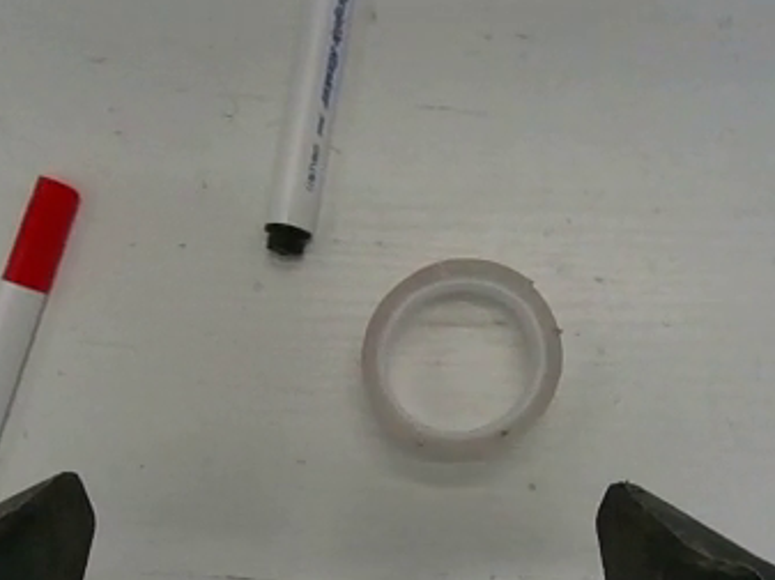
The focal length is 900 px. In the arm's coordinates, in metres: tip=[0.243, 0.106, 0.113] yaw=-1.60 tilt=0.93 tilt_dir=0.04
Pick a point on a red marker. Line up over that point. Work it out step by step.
Red marker: at (12, 334)
Going straight down, the gripper lands at: (387, 479)
Offset right in the image ≈ -0.103 m
Offset up in the image ≈ 0.038 m
Image right, in the arm's axes = (cos(yaw), sin(yaw)) = (cos(-1.60), sin(-1.60)) = (-0.029, -1.000)
Image up, in the arm's axes = (-sin(yaw), cos(yaw)) = (1.000, -0.029)
Move = offset right × image right + offset up × image up = -0.103 × (-0.029, -1.000) + 0.038 × (1.000, -0.029) = (0.041, 0.102) m
Goal = tip + move = (0.243, 0.106) + (0.041, 0.102) = (0.284, 0.208) m
Distance to move = √(0.041² + 0.102²) = 0.110 m
Lined up to begin with (within 0.02 m)? 0.110 ≥ 0.02, so no
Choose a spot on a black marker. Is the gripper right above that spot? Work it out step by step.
Black marker: at (323, 47)
Going straight down, the gripper lands at: (387, 479)
Offset right in the image ≈ -0.017 m
Offset up in the image ≈ 0.114 m
Image right, in the arm's axes = (cos(yaw), sin(yaw)) = (cos(-1.60), sin(-1.60)) = (-0.029, -1.000)
Image up, in the arm's axes = (-sin(yaw), cos(yaw)) = (1.000, -0.029)
Move = offset right × image right + offset up × image up = -0.017 × (-0.029, -1.000) + 0.114 × (1.000, -0.029) = (0.114, 0.014) m
Goal = tip + move = (0.243, 0.106) + (0.114, 0.014) = (0.357, 0.120) m
Distance to move = √(0.114² + 0.014²) = 0.115 m
Lined up (within 0.02 m)? 0.115 ≥ 0.02, so no
